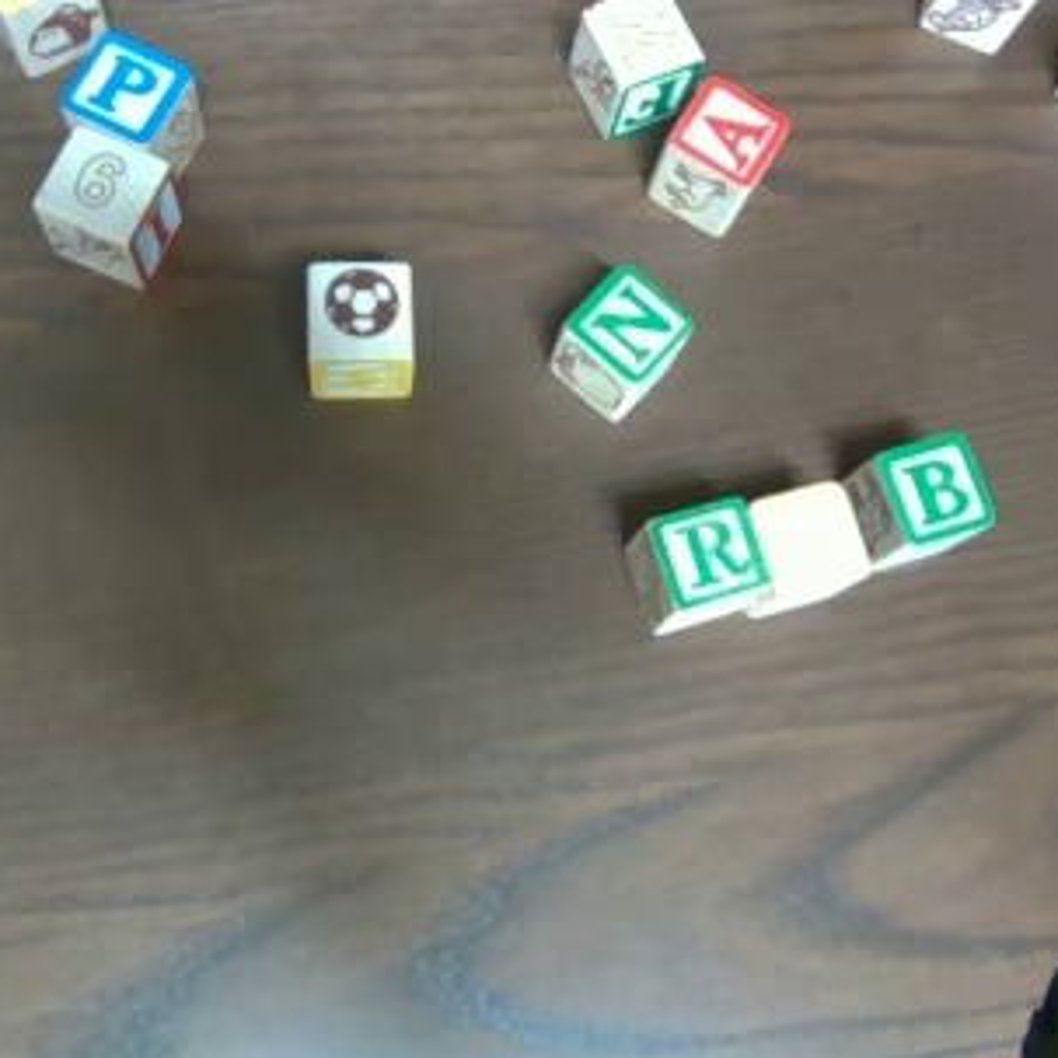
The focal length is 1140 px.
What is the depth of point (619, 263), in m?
0.368
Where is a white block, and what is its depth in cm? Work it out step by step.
Location: (804, 518)
Endpoints: (783, 495), (814, 602)
Size in pixels = √((814 - 783)² + (602 - 495)²) = 111 px
Physical size ≈ 3.2 cm
Distance from the camera = focal length × physical size / size in pixels = 1140 × 3.2 / 111 = 32.9 cm
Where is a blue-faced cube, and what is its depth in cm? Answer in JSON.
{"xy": [130, 99], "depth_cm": 33.0}
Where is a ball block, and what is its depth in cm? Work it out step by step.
Location: (106, 204)
Endpoints: (82, 263), (138, 150)
Size in pixels = √((138 - 82)² + (263 - 150)²) = 126 px
Physical size ≈ 3.6 cm
Distance from the camera = focal length × physical size / size in pixels = 1140 × 3.6 / 126 = 32.6 cm
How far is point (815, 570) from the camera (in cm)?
32.3
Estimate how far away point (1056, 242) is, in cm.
38.7
